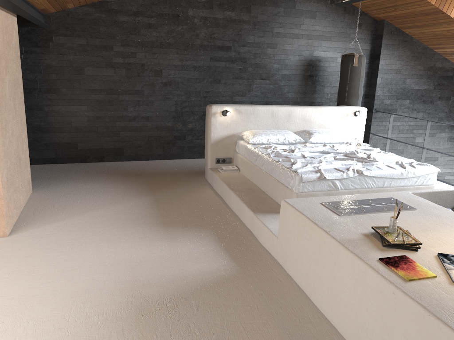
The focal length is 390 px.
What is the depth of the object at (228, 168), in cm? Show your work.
Endpoints: (218, 169), (238, 168)
Actual span ≈ 29.0 cm
Span in pixels = sqrt((238 - 218)^2 + (169 - 168)^2) = 20 px
Depth = focal length * actual span / span in pixels = 390 * 29.0 / 20 = 565.5 cm
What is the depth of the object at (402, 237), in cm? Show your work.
Endpoints: (395, 239), (406, 243)
Actual span ≈ 7.8 cm
Span in pixels = sqrt((406 - 395)^2 + (243 - 239)^2) = 12 px
Depth = focal length * actual span / span in pixels = 390 * 7.8 / 12 = 253.5 cm
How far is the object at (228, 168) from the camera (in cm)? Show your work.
Endpoints: (220, 168), (238, 167)
Actual span ≈ 25.7 cm
Span in pixels = sqrt((238 - 220)^2 + (168 - 167)^2) = 18 px
Depth = focal length * actual span / span in pixels = 390 * 25.7 / 18 = 556.8 cm
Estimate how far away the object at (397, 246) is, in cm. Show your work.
Endpoints: (380, 237), (420, 248)
Actual span ≈ 27.6 cm
Span in pixels = sqrt((420 - 380)^2 + (248 - 237)^2) = 41 px
Depth = focal length * actual span / span in pixels = 390 * 27.6 / 41 = 262.5 cm
